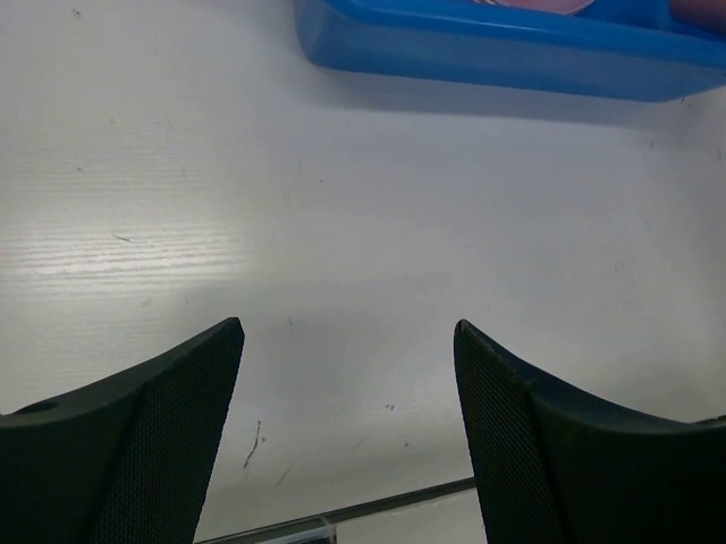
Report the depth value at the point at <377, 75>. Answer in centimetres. 40.7 cm
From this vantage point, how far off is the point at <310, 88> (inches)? 15.2 in
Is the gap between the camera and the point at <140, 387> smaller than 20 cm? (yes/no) yes
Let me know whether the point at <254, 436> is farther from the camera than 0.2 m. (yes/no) yes
